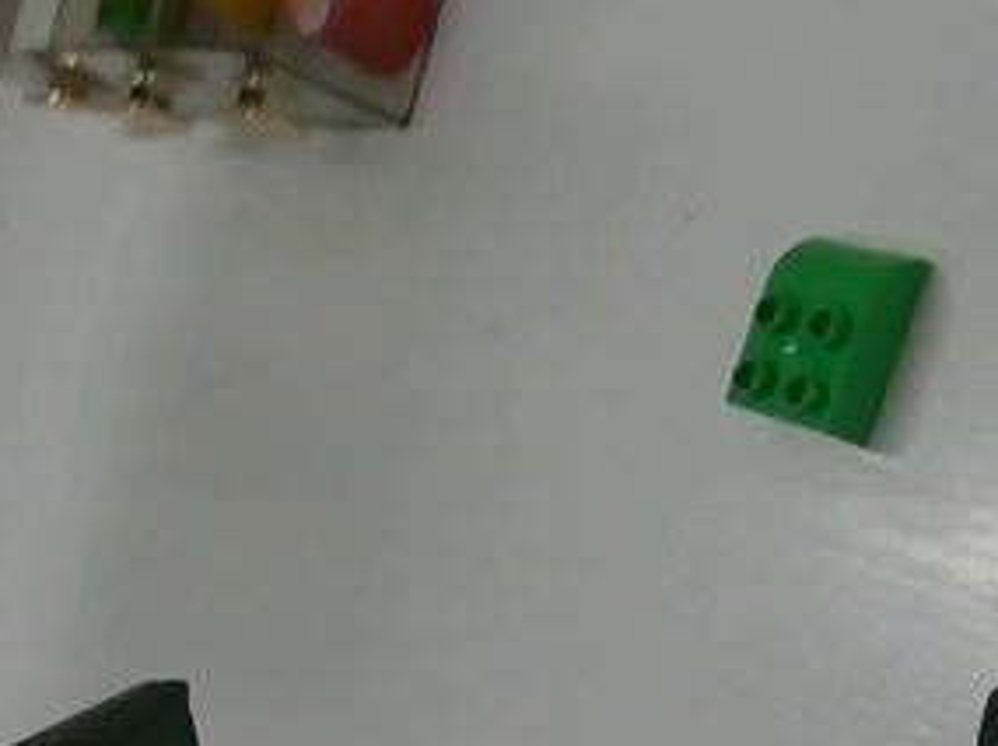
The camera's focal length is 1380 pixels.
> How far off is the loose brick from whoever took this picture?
31.5 centimetres.
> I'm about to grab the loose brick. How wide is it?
3.6 centimetres.
